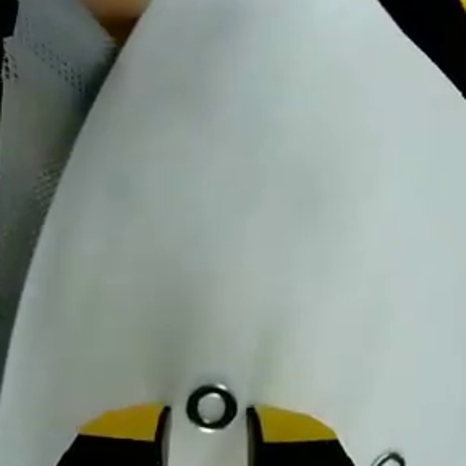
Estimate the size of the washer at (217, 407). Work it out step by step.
Physical size ≈ 1.9 cm
Opposite edges: (186, 407), (237, 407)
Apparent size = 237 − 186 = 51 px
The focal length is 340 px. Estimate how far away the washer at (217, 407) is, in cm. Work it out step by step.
Distance = focal length × physical size ÷ apparent size = 340 × 1.9 ÷ 51 = 12.7 cm
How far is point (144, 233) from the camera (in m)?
0.137
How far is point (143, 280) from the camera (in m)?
0.133
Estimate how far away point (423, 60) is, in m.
0.148
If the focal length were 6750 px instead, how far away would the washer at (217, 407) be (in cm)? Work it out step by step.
Distance = focal length × physical size ÷ apparent size = 6750 × 1.9 ÷ 51 = 251.5 cm
